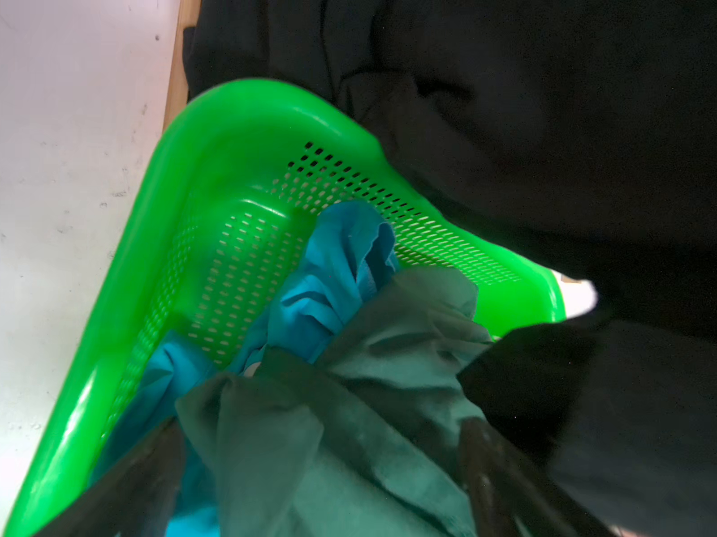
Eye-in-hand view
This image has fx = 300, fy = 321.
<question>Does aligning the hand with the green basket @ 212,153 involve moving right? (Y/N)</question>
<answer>N</answer>
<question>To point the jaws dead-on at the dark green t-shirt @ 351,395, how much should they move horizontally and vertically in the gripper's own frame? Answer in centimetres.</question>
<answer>1.7 cm to the right, then 3.4 cm down</answer>
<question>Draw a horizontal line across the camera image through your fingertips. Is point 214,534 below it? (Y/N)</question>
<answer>Y</answer>
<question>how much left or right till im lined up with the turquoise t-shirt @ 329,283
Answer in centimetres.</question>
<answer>0.7 cm to the right</answer>
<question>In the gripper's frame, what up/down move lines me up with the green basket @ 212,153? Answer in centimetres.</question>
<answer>6.6 cm up</answer>
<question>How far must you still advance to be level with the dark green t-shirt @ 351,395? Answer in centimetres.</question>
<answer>4.4 cm</answer>
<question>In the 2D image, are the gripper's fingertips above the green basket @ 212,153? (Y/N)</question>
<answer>N</answer>
